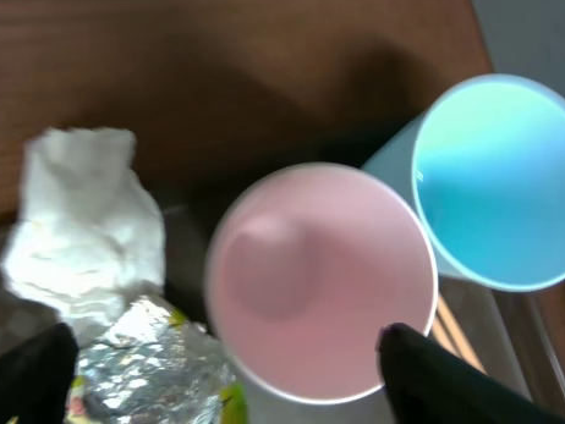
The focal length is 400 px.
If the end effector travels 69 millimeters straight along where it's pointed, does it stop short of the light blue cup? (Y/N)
Y
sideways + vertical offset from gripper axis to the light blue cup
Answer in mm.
right by 115 millimeters / up by 13 millimeters
